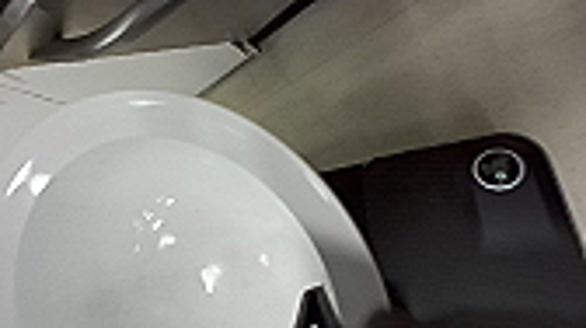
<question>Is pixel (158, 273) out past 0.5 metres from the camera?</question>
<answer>Nope.</answer>
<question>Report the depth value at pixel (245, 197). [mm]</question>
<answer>Around 189 millimetres.</answer>
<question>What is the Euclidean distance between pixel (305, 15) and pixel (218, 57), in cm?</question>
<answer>Around 29 centimetres.</answer>
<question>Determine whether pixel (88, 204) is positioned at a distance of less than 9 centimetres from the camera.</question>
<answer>Nope.</answer>
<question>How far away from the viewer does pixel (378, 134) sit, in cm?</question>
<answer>Around 77 centimetres.</answer>
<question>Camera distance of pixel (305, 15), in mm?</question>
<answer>Around 936 millimetres.</answer>
